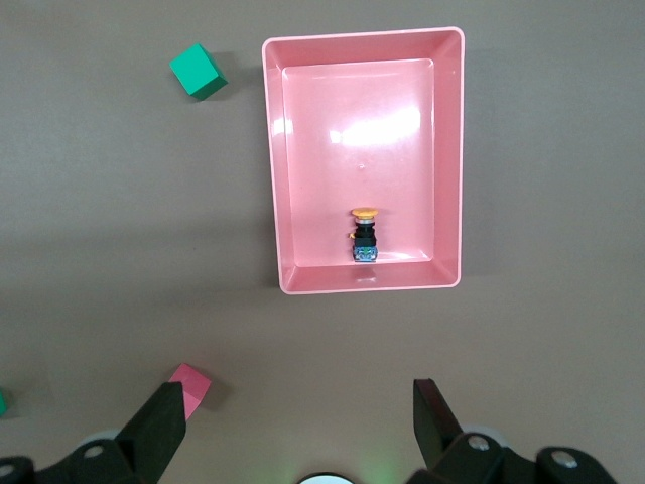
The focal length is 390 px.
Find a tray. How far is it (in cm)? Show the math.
Position in the image: (275, 161)
Edge pixels: (362, 33), (374, 290)
Size in pixels = sqrt((374 - 362)^2 + (290 - 33)^2) = 257 px
Physical size ≈ 32.6 cm
Depth = focal length * physical size / size in pixels = 390 * 32.6 / 257 = 49.5 cm
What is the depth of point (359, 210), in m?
0.587
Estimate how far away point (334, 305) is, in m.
0.633
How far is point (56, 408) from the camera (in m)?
0.685
